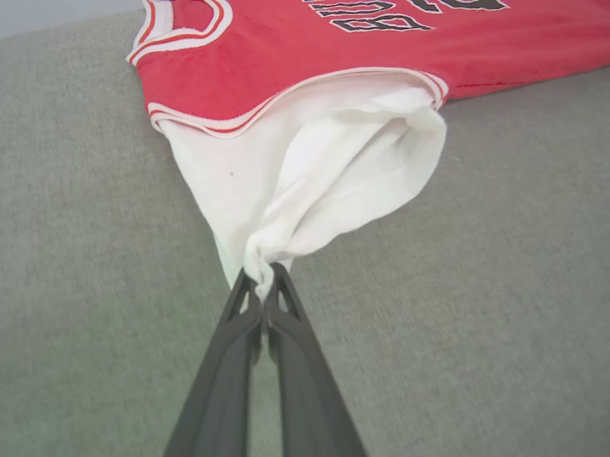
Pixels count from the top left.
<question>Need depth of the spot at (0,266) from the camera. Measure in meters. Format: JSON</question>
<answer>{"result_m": 0.160}</answer>
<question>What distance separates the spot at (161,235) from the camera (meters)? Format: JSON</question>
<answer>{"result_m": 0.176}</answer>
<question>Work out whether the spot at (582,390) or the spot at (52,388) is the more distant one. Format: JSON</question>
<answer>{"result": "spot at (582,390)"}</answer>
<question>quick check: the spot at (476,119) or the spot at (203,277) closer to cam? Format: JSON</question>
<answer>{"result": "spot at (203,277)"}</answer>
